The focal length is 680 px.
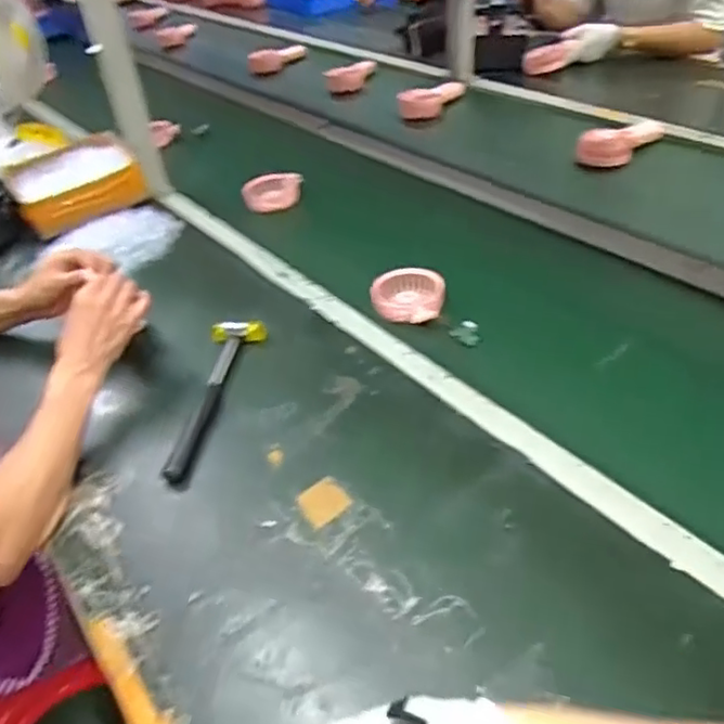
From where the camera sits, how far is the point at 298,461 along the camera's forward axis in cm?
68.7

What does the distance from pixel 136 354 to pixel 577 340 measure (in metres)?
0.54

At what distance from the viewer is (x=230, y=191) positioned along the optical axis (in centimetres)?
120.2

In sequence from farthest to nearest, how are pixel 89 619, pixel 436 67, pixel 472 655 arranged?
pixel 436 67 > pixel 89 619 > pixel 472 655

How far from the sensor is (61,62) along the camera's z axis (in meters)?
1.68

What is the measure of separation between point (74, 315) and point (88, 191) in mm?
494

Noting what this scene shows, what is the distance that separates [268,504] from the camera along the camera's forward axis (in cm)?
65.2

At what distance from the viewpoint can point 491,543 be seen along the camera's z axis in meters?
0.59

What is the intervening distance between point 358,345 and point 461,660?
391 millimetres

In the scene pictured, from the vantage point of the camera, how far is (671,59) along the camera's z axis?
139.7cm

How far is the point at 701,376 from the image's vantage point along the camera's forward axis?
2.550 ft

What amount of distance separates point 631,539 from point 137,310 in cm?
56.3

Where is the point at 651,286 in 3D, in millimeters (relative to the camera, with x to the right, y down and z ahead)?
(362, -94, 848)

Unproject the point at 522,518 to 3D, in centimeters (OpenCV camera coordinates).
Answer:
(14.1, 13.7, 59.6)

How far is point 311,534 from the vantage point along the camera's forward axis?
2.048 feet

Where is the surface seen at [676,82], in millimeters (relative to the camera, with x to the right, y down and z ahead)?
(653, -579, 1408)

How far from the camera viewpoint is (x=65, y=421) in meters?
0.70

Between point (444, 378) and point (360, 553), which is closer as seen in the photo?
point (360, 553)

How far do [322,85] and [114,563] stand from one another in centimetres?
134.8

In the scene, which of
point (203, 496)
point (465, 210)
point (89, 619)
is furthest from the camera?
point (465, 210)

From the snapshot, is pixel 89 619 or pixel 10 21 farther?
pixel 10 21

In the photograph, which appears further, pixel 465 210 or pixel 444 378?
pixel 465 210

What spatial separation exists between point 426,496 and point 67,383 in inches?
15.74
